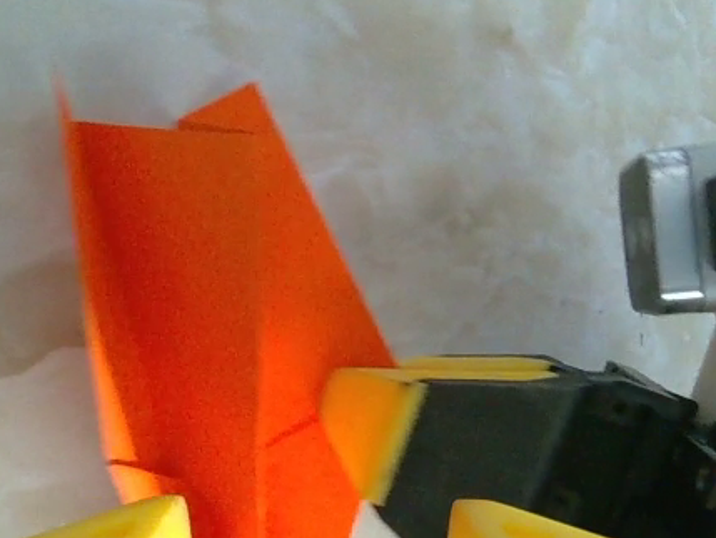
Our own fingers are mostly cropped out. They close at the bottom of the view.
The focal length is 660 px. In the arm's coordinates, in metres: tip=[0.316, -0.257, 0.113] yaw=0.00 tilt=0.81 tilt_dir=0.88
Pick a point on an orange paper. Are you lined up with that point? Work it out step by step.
Orange paper: pixel (222, 303)
Where the gripper would land if it went straight down: (128, 466)
Error right in the picture ≈ 0.010 m
Error up in the picture ≈ 0.039 m
Picture right, in the arm's axes = (cos(yaw), sin(yaw)) = (cos(0.00), sin(0.00)) = (1.000, 0.000)
Picture up, in the arm's axes = (-sin(yaw), cos(yaw)) = (0.000, 1.000)
Move = error right × picture right + error up × picture up = 0.010 × (1.000, 0.000) + 0.039 × (0.000, 1.000) = (0.010, 0.039) m
Goal = tip + move = (0.316, -0.257) + (0.010, 0.039) = (0.326, -0.218) m
Length of the move = √(0.010² + 0.039²) = 0.040 m
Lined up (within 0.02 m)? 0.040 ≥ 0.02, so no
